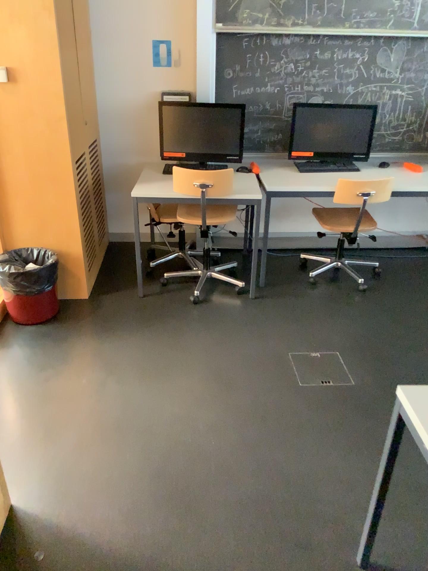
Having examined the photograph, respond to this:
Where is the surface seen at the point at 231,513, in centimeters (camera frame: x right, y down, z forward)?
(7, 86, 173)

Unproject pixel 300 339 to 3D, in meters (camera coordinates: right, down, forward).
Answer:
(0.52, 0.35, 2.80)

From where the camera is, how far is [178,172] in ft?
9.65

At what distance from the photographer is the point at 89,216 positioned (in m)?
3.25

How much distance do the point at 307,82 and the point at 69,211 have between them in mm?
1996

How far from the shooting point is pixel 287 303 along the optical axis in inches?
126

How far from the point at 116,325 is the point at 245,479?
134cm

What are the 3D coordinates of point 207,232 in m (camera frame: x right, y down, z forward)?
(-0.05, -0.41, 4.10)

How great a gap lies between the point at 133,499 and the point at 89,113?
245 cm

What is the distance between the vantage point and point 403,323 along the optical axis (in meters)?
2.97

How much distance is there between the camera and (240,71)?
11.4ft

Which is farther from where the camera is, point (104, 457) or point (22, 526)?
point (104, 457)

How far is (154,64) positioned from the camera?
3518 millimetres

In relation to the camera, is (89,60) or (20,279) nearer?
(20,279)

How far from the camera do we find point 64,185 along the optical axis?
9.22ft

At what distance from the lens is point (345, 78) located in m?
3.51

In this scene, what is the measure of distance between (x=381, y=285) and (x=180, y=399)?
6.22 ft

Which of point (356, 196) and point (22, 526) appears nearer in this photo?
point (22, 526)

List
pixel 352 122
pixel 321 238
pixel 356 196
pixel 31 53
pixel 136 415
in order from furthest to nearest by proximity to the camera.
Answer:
pixel 321 238 > pixel 352 122 > pixel 356 196 > pixel 31 53 > pixel 136 415

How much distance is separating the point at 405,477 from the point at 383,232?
8.74 ft

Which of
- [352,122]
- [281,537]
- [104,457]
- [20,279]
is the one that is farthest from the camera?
[352,122]

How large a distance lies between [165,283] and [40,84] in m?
1.48

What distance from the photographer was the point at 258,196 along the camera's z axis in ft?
9.66
